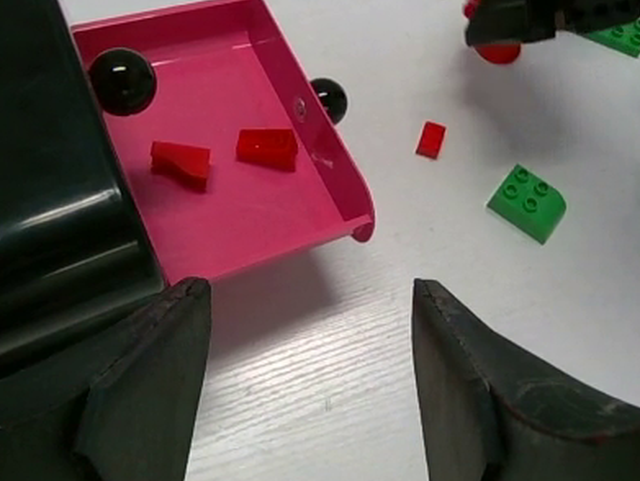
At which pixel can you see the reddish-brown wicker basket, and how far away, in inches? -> Not in frame
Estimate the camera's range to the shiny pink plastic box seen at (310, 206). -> 14.5 inches
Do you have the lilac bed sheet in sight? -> No
